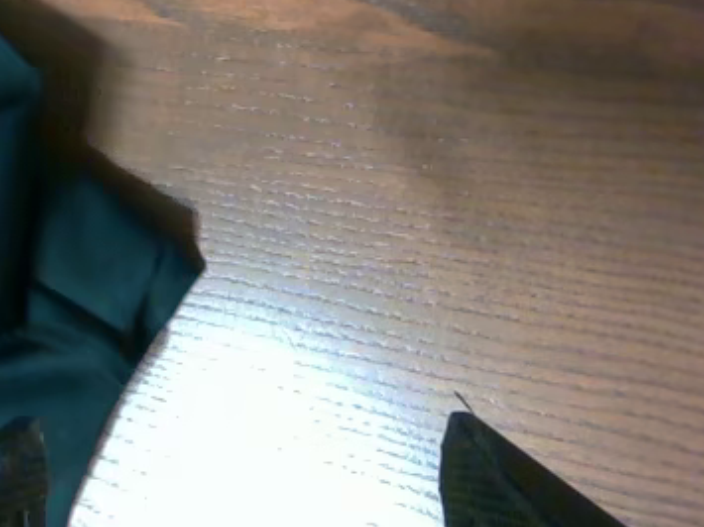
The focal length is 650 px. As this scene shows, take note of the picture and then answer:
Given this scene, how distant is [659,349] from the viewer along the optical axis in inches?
7.90

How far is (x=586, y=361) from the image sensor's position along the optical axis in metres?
0.203

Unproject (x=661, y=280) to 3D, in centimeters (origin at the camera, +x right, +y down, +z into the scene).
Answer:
(8.6, 0.4, 19.9)

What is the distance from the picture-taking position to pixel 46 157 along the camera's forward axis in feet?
0.697

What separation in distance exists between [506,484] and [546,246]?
0.131 meters

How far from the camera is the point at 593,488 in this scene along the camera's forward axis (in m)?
0.206

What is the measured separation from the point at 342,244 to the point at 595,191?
7.5 cm

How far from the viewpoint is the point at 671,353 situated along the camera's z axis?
0.200m

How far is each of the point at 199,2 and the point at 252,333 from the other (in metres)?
0.112

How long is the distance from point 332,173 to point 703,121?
10.3cm

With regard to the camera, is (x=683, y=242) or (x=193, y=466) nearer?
(x=683, y=242)

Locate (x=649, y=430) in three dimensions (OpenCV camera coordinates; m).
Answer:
(0.083, 0.048, 0.203)

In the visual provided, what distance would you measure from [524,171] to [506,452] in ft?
0.418

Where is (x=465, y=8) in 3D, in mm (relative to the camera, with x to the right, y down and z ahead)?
(33, -76, 197)

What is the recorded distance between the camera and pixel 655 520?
0.672 feet

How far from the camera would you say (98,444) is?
0.223m

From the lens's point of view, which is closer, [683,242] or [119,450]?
[683,242]

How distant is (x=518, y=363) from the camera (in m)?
0.205

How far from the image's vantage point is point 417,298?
0.206 metres

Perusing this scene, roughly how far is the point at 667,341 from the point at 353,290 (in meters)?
0.089
